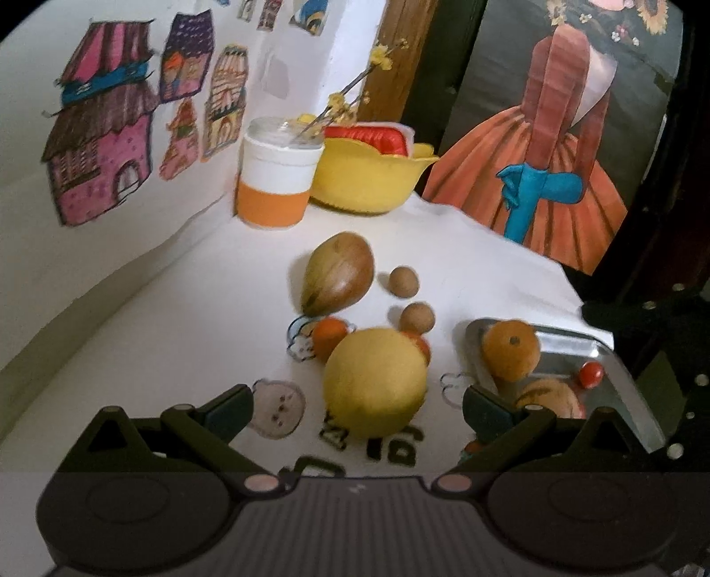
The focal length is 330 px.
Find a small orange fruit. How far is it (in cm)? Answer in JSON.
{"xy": [329, 331], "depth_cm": 20.1}
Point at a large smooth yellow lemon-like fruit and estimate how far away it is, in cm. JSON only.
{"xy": [376, 371], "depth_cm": 15.1}
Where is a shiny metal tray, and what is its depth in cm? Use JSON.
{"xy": [566, 349], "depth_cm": 28.7}
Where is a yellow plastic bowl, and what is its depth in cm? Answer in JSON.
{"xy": [356, 179], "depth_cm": 36.5}
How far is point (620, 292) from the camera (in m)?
0.826
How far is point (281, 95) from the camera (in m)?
0.341
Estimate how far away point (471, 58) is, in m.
0.557
